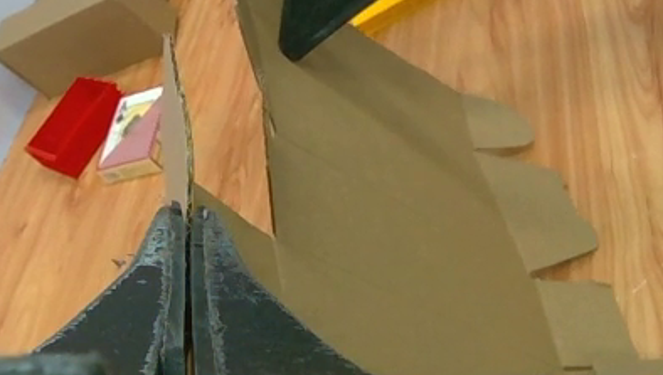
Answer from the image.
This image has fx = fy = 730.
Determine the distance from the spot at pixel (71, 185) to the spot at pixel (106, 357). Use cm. 64.4 cm
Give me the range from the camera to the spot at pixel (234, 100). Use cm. 63.4 cm
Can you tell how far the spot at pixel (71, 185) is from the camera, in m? 0.677 m
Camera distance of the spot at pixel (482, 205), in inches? 16.2 in
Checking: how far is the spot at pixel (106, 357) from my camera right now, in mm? 75 mm
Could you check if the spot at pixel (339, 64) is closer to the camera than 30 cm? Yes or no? No
